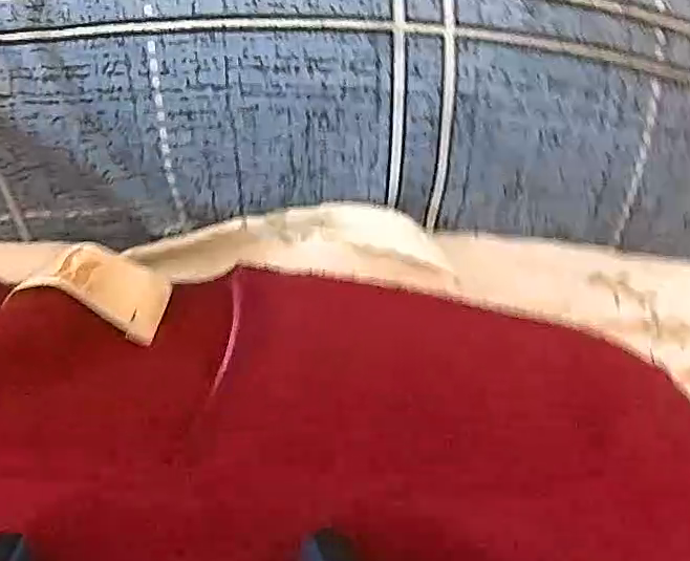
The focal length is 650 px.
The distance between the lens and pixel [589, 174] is 19.8 cm.
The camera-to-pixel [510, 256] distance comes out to 21.3 cm.
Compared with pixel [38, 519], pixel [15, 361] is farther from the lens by 3.7 cm.
